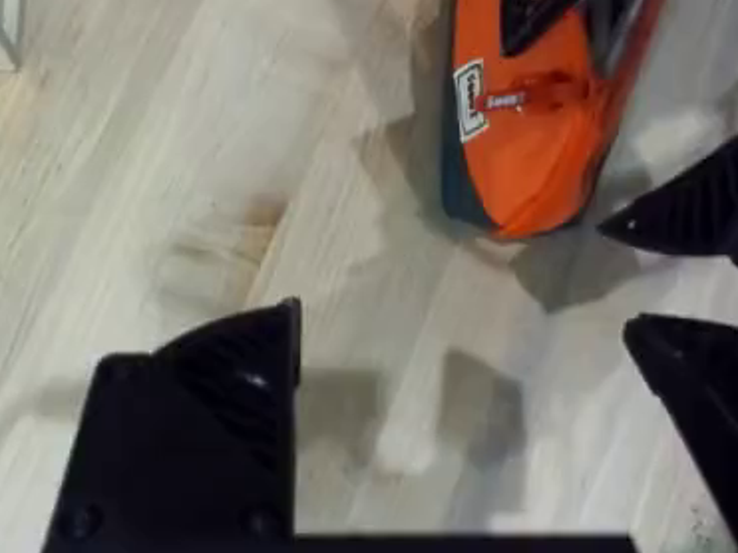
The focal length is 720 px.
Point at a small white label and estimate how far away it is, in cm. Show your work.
Position in the image: (470, 76)
Edges: (468, 65), (472, 136)
Apparent span = sqrt((472 - 468)**2 + (136 - 65)**2) = 71 px
Real span ~ 3.7 cm
Depth = focal length * real span / apparent span = 720 * 3.7 / 71 = 37.5 cm
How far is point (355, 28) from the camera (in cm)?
41.1
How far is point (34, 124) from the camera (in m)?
0.385
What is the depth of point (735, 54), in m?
0.431
